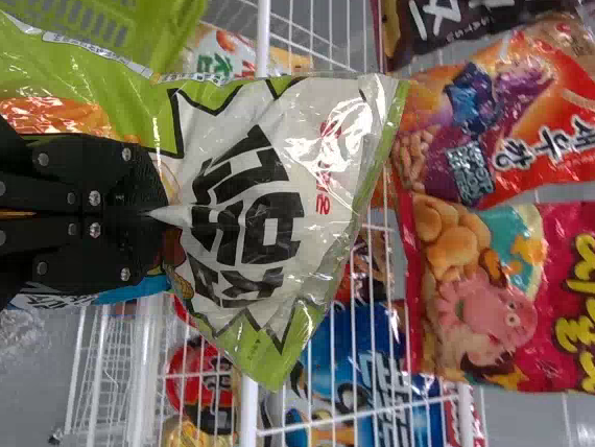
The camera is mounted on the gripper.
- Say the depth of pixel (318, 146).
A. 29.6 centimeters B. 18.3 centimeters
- B.
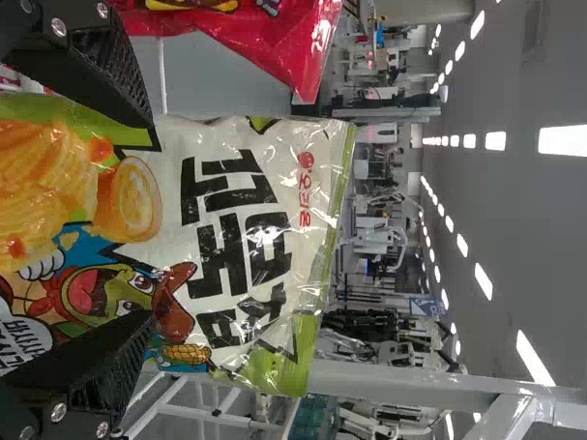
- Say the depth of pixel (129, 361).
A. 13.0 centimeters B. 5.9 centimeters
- A.
